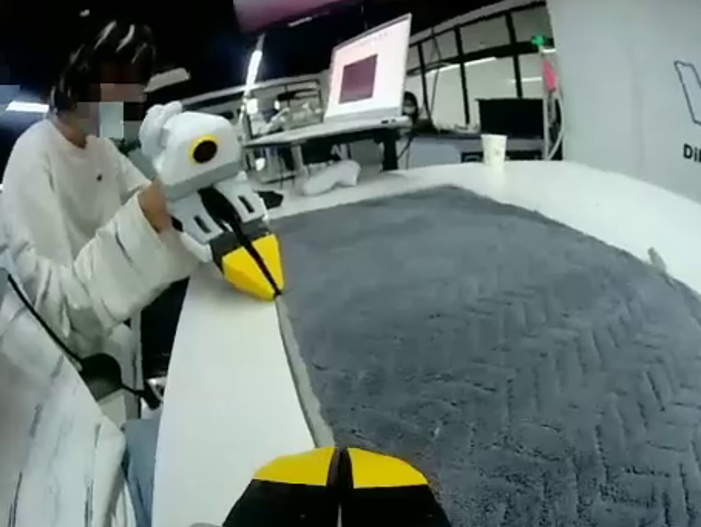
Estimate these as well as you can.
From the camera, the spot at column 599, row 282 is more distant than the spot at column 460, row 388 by 3 in.
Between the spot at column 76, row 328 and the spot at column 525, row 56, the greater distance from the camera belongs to the spot at column 525, row 56.
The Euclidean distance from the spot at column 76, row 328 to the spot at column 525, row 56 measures 168 in.
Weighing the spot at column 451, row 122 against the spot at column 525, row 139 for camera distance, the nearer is the spot at column 525, row 139.
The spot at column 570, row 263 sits 10 in from the camera.
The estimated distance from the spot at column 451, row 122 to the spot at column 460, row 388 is 199 in.
